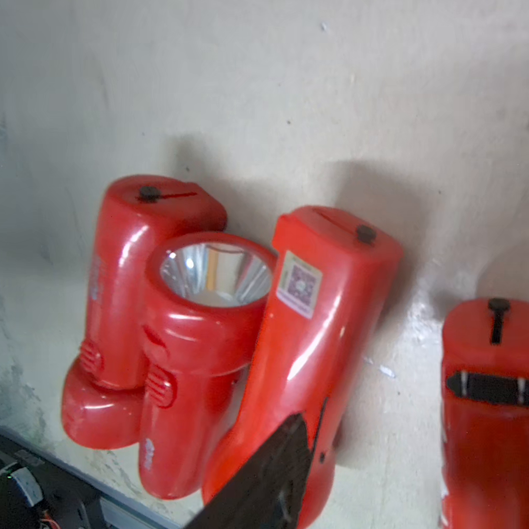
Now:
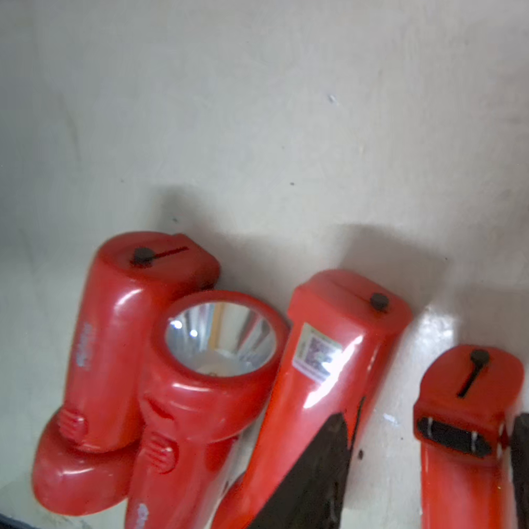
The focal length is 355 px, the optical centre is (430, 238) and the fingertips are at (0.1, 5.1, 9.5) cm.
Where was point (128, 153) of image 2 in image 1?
[147, 105]
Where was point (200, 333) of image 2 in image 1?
[197, 269]
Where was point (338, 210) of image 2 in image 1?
[331, 147]
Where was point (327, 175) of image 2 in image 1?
[320, 110]
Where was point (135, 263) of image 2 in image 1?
[141, 200]
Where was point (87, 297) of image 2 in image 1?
[99, 231]
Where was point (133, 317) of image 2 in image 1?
[138, 251]
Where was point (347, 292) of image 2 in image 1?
[332, 223]
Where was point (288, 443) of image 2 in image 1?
[275, 378]
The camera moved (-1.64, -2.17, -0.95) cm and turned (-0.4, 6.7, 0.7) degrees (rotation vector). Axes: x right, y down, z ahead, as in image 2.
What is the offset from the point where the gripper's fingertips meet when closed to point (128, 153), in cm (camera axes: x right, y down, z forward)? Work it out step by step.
Match in image 1: (147, 105)
Lens distortion: small
With the camera's turn undone = (147, 105) rotated by (0.4, -6.7, -0.7) degrees = (69, 91)
Parallax in y = 91 − 153 = -62 px
Pixels from centre = 91 − 238 = -147 px
Depth = (focal length × move down − pixels from centre × move ahead) ÷ parallax = (355 × (-2.17) − (-147) × (-0.95)) ÷ (-62) = (-770.35 − 139.65) ÷ (-62) = -910 ÷ (-62) = 14.7 cm
Right of the camera ≈ -12.6 cm
Down from the camera ≈ -3.3 cm
Offset = (right, down, depth) − fingertips = (-12.6, -3.3, 14.7) − (0.1, 5.1, 9.5) = (-12.7, -8.4, 5.2) cm
Between the fingers? no
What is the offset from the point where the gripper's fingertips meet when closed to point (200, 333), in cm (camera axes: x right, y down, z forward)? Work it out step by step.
Match in image 1: (197, 269)
Lens distortion: small
With the camera's turn undone = (197, 269) rotated by (0.4, -6.7, -0.7) degrees = (133, 273)
Parallax in x = 133 − 200 = -67 px
Pixels from centre = 133 − 430 = -297 px
Depth = (focal length × move right − pixels from centre × move ahead) ÷ parallax = (355 × (-1.64) − (-297) × (-0.95)) ÷ (-67) = (-582.2 − 282.15) ÷ (-67) = -864.35 ÷ (-67) = 12.9 cm
Right of the camera ≈ -8.4 cm
Down from the camera ≈ 3.2 cm
Offset = (right, down, depth) − fingertips = (-8.4, 3.2, 12.9) − (0.1, 5.1, 9.5) = (-8.5, -1.9, 3.4) cm
Between the fingers? no
